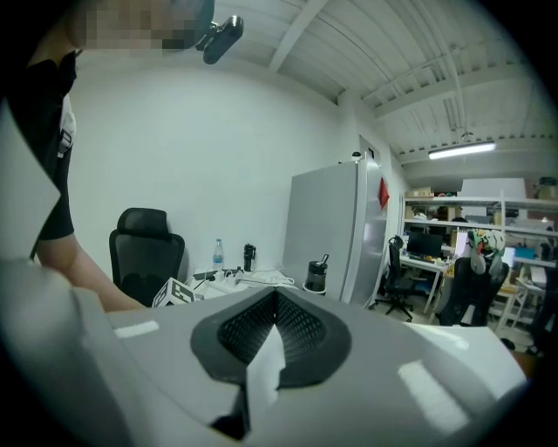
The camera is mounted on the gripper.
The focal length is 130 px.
Measured in 3D, the distance from the point at <320, 154> to the point at <193, 246> is 135.7 centimeters.
Measured in 3D, the distance from the point at <255, 262> to the point at <275, 148> is 92.2 centimeters.
Measured in 3D, the distance from the point at <303, 210> to the point at <344, 261> is 39.5 centimeters.
